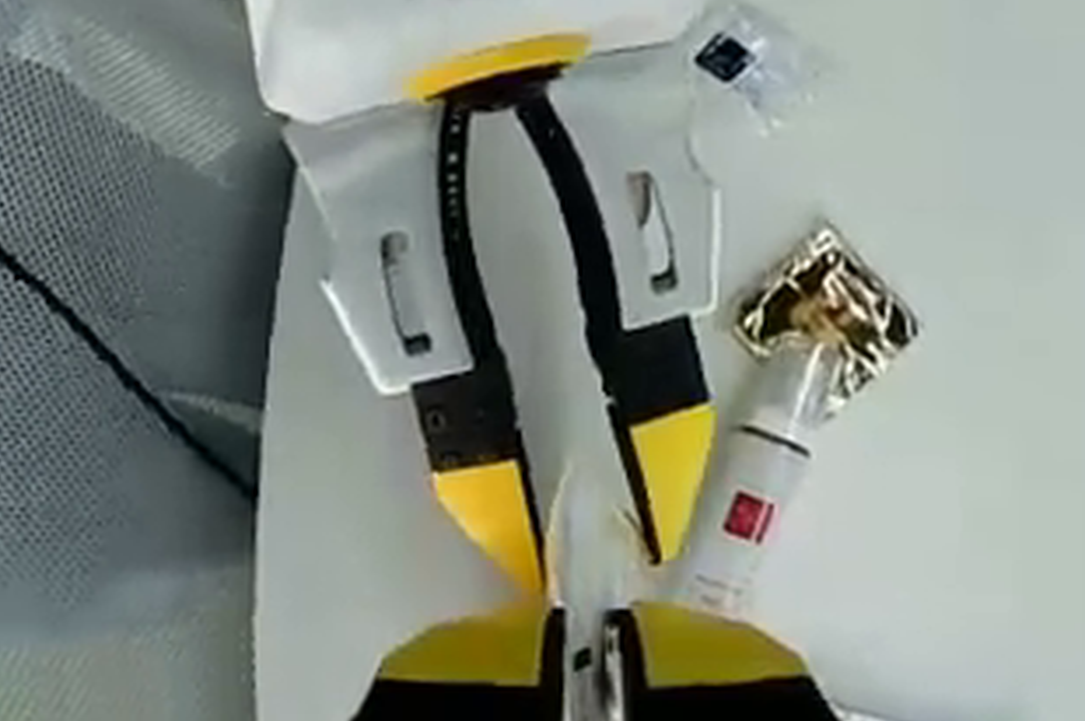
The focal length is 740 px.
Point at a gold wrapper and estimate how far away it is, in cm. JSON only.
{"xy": [820, 295], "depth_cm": 29.6}
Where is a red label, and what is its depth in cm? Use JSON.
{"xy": [750, 523], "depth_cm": 24.3}
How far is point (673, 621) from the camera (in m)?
0.102
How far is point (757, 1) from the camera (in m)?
0.345
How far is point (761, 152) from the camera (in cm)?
31.9
